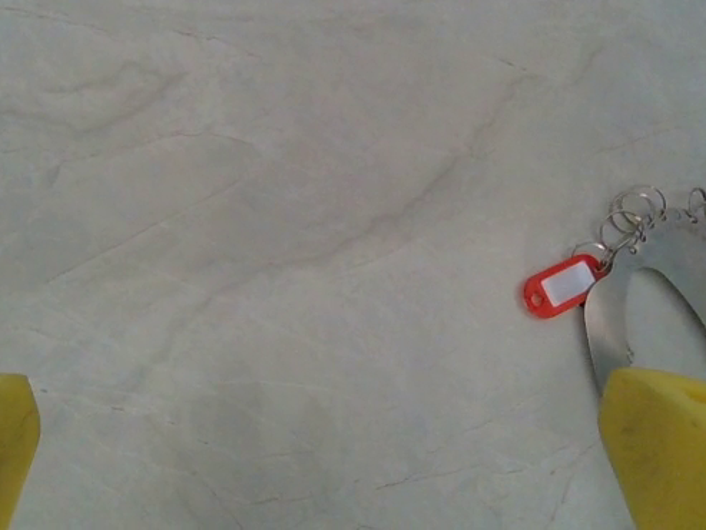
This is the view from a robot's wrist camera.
sideways offset of the red plastic tag located at column 563, row 285 from fingertips: right by 0.128 m
fingers to the red plastic tag located at column 563, row 285 forward along the gripper's pointing direction: 0.167 m
